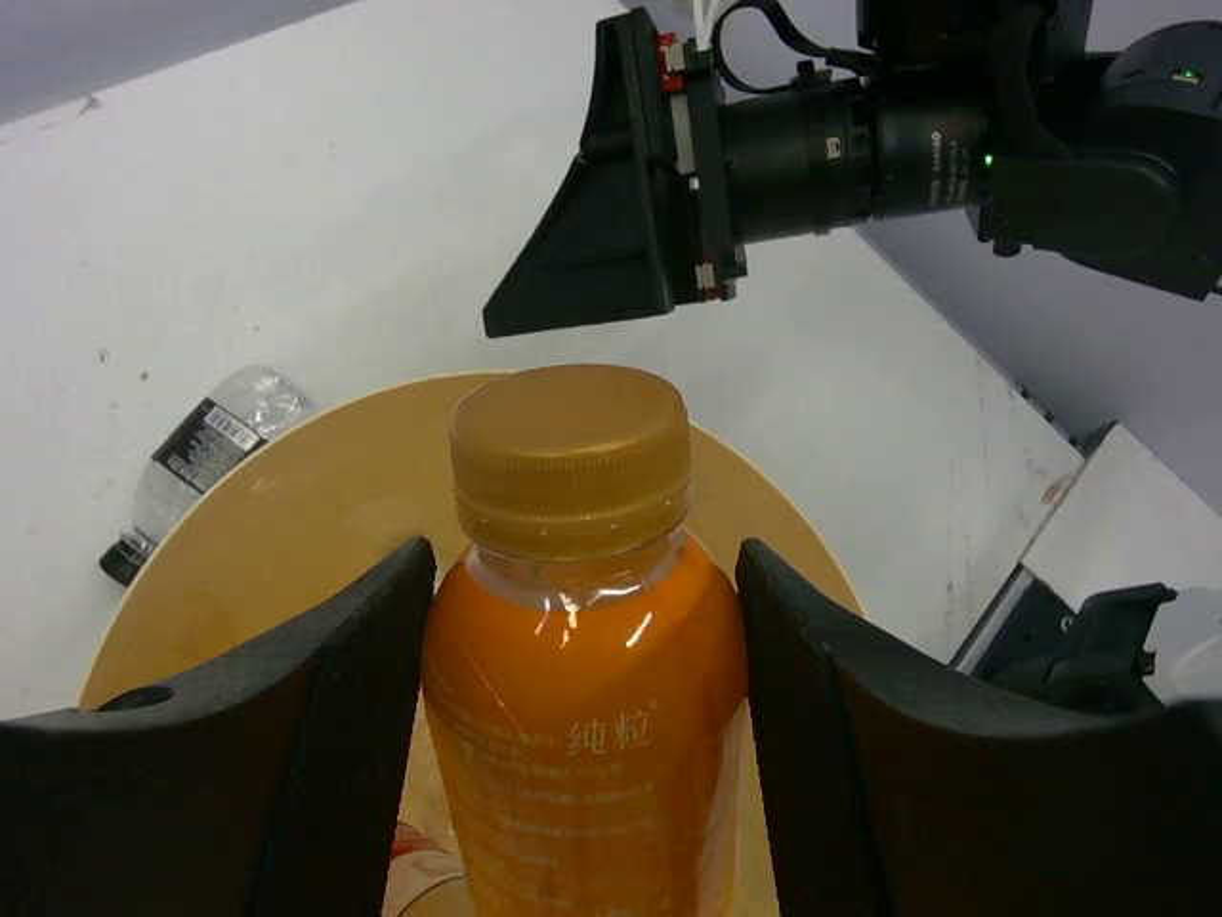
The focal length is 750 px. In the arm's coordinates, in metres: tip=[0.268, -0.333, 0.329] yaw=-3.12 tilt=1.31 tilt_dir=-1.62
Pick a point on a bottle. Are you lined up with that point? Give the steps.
Bottle: pixel (583, 677)
Where the gripper would land, going straight down: (582, 587)
Error right in the image ≈ -0.005 m
Error up in the image ≈ -0.023 m
Image right, in the arm's axes = (cos(yaw), sin(yaw)) = (cos(-3.12), sin(-3.12)) = (-1.000, -0.022)
Image up, in the arm's axes = (-sin(yaw), cos(yaw)) = (0.022, -1.000)
Move = error right · image right + error up · image up = -0.005 · (-1.000, -0.022) + (-0.023) · (0.022, -1.000) = (0.004, 0.023) m
Goal = tip + move = (0.268, -0.333) + (0.004, 0.023) = (0.272, -0.310) m
Distance to move = √(0.004² + 0.023²) = 0.023 m
Lined up (within 0.02 m)? 0.023 ≥ 0.02, so no
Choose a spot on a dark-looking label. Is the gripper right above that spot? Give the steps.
Dark-looking label: pixel (210, 440)
Where the gripper would land, going straight down: (582, 587)
Error right in the image ≈ -0.147 m
Error up in the image ≈ 0.139 m
Image right, in the arm's axes = (cos(yaw), sin(yaw)) = (cos(-3.12), sin(-3.12)) = (-1.000, -0.022)
Image up, in the arm's axes = (-sin(yaw), cos(yaw)) = (0.022, -1.000)
Move = error right · image right + error up · image up = -0.147 · (-1.000, -0.022) + 0.139 · (0.022, -1.000) = (0.150, -0.136) m
Goal = tip + move = (0.268, -0.333) + (0.150, -0.136) = (0.418, -0.469) m
Distance to move = √(0.150² + (-0.136)²) = 0.202 m
Lined up (within 0.02 m)? 0.202 ≥ 0.02, so no
